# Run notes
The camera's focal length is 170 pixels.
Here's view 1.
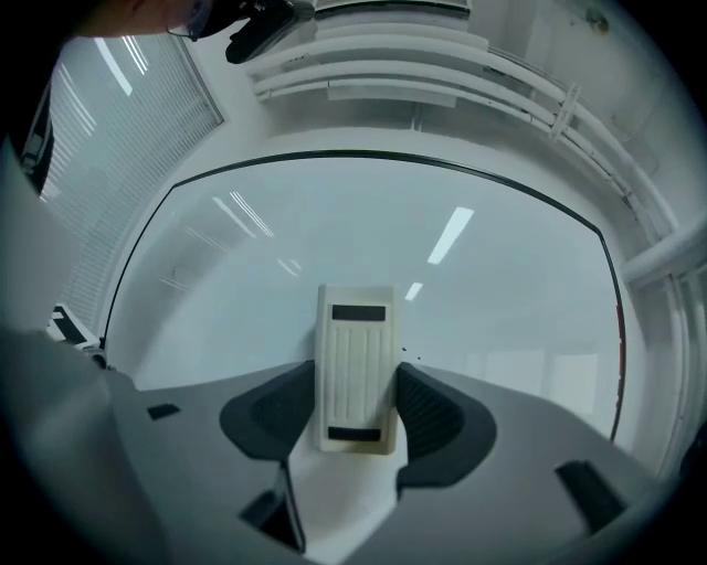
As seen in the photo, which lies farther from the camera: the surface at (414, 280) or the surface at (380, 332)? surface at (414, 280)
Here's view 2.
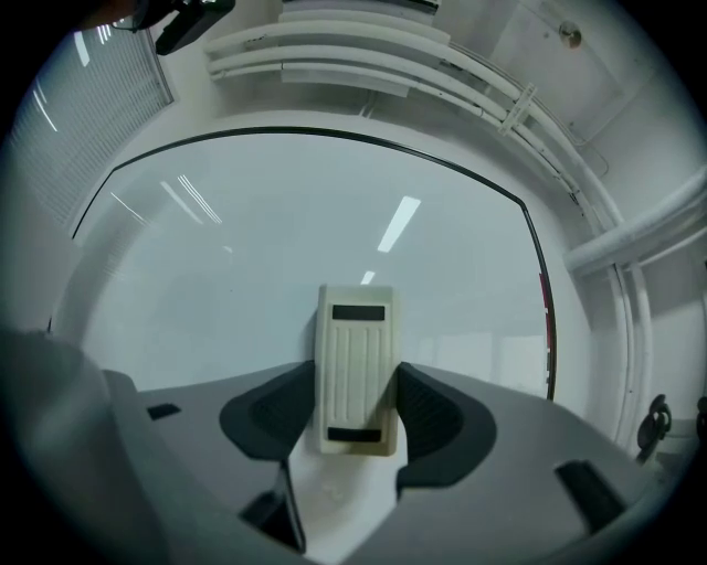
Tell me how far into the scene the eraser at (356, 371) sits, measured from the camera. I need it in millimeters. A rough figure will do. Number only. 100
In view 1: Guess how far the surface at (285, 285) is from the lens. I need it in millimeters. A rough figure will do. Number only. 171
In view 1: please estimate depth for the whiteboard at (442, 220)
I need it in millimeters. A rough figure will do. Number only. 176
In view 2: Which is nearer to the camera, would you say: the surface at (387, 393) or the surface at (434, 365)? surface at (387, 393)
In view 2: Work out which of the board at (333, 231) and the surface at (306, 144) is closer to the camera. board at (333, 231)
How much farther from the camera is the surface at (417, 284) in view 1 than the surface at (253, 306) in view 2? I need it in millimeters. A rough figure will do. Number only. 23
